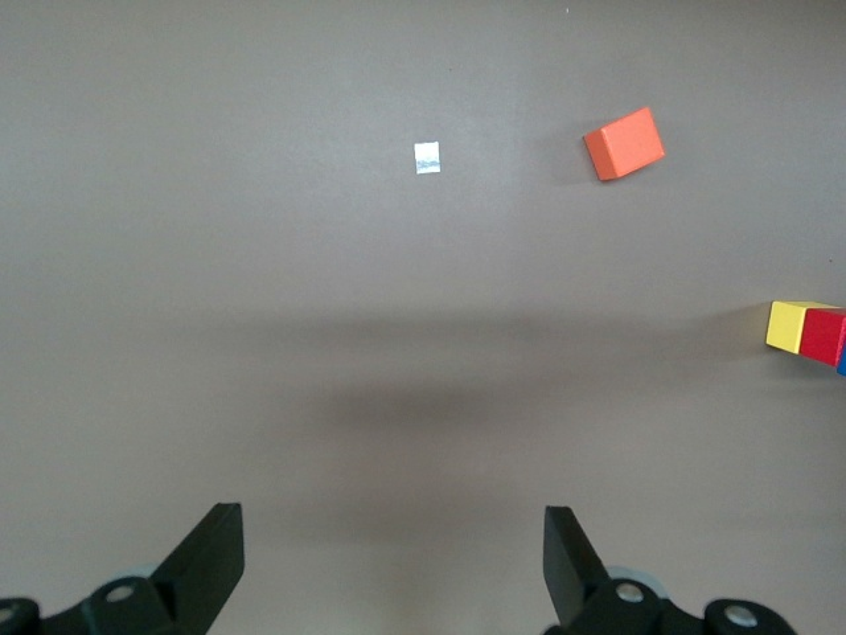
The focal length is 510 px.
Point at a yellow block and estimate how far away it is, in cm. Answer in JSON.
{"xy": [785, 314], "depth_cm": 54.7}
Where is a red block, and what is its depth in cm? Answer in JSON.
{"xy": [824, 331], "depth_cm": 49.9}
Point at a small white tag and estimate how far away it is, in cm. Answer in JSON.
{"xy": [427, 152], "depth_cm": 51.6}
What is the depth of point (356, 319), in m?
0.549
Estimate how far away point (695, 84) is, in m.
0.513
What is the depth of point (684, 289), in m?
0.557
